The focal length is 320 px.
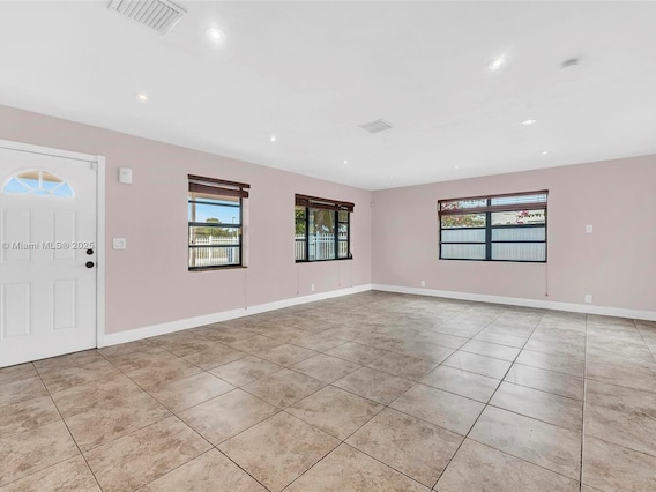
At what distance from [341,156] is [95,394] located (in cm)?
421

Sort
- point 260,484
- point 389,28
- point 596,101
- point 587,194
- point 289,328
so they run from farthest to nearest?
point 587,194 → point 289,328 → point 596,101 → point 389,28 → point 260,484

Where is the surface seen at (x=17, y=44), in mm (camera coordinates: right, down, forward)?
(-2169, -1407, 2144)

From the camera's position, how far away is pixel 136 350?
11.5ft

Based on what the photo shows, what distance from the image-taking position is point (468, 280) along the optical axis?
6.81 m

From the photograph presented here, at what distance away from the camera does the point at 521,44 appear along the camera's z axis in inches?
89.1

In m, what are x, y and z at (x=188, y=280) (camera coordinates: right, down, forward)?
(-1.97, 0.48, 4.44)

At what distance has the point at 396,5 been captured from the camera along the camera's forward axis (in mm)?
1877

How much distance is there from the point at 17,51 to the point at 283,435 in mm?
3271

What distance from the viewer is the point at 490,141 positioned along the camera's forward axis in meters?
4.39

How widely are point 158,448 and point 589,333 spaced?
5207 mm

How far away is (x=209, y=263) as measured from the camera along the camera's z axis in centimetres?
486

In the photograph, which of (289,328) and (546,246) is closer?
(289,328)

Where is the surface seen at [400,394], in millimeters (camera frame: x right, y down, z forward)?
(576, 1199, 2606)

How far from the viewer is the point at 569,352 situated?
3674mm

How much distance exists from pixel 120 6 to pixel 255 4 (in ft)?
2.58

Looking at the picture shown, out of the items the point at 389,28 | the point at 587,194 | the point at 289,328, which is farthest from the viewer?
the point at 587,194

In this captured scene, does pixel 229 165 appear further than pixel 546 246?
No

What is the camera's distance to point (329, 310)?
5.73 m

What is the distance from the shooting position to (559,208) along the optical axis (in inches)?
230

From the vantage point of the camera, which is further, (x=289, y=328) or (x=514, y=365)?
(x=289, y=328)

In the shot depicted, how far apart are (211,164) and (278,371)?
10.6 ft

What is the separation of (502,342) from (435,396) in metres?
1.92
